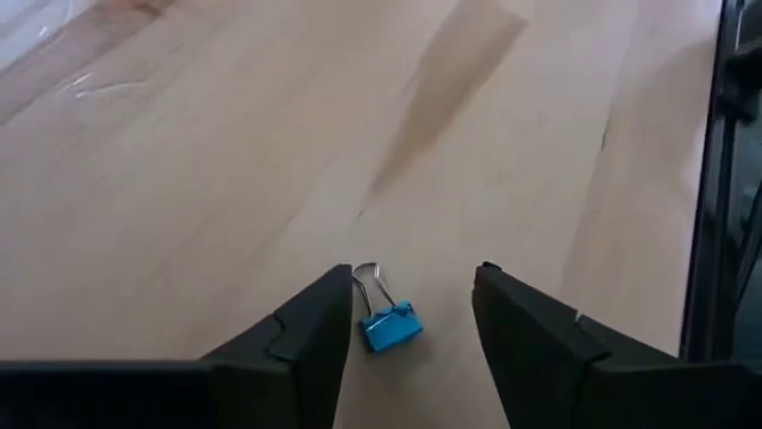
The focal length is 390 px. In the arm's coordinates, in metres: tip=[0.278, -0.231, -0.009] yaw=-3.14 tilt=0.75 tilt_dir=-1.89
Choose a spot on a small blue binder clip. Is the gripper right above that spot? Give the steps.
Small blue binder clip: pixel (389, 324)
Going straight down, the gripper lands at: (408, 290)
Error right in the picture: about -0.007 m
Error up in the picture: about -0.010 m
Picture right, in the arm's axes = (cos(yaw), sin(yaw)) = (cos(-3.14), sin(-3.14)) = (-1.000, -0.002)
Picture up, in the arm's axes = (-sin(yaw), cos(yaw)) = (0.002, -1.000)
Move = error right * picture right + error up * picture up = -0.007 * (-1.000, -0.002) + (-0.010) * (0.002, -1.000) = (0.007, 0.010) m
Goal = tip + move = (0.278, -0.231) + (0.007, 0.010) = (0.285, -0.221) m
Length of the move = sqrt(0.007^2 + 0.010^2) = 0.012 m
Lined up (within 0.02 m)? 0.012 < 0.02, so yes
